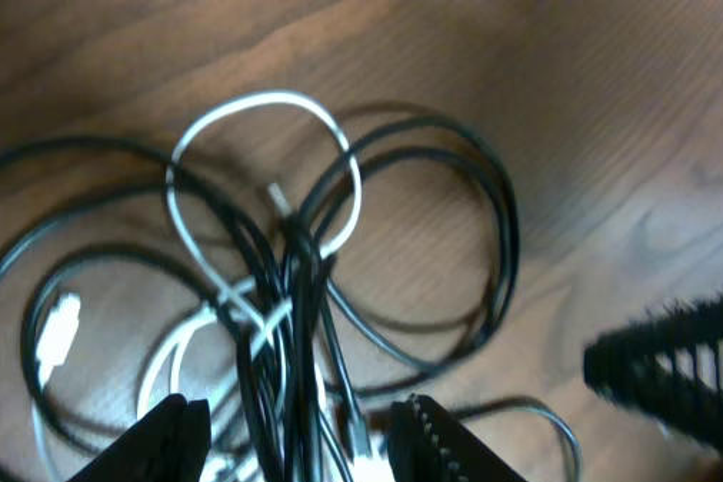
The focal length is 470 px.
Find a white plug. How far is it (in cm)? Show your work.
Position in the image: (60, 326)
Opposite edges: (39, 381), (73, 293)
Apparent size = sqrt((73 - 39)^2 + (381 - 293)^2) = 94 px
Physical size ≈ 3.5 cm
Distance from the camera = focal length * physical size / apparent size = 470 * 3.5 / 94 = 17.5 cm
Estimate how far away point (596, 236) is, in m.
0.278
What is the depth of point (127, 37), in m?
0.180
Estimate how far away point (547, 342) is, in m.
0.269
